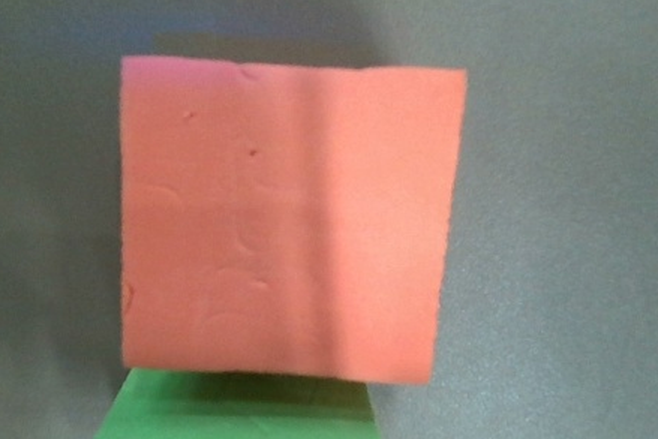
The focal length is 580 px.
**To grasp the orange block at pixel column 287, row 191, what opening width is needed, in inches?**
2 inches

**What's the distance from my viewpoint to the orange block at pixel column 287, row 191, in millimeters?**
106 millimeters

